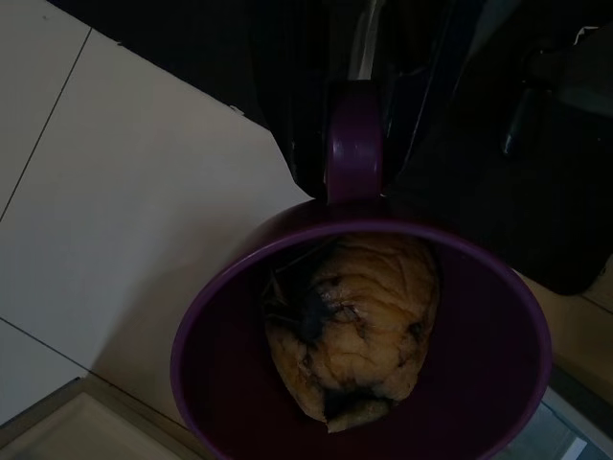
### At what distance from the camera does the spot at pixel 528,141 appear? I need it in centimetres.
Around 63.7 centimetres.

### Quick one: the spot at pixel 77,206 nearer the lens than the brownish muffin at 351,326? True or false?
False.

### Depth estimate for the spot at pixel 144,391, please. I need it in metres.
Around 0.660 metres.

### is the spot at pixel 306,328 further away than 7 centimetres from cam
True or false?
True.

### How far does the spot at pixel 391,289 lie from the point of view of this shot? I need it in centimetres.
Around 10.9 centimetres.

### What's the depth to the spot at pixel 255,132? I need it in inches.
Around 24.5 inches.

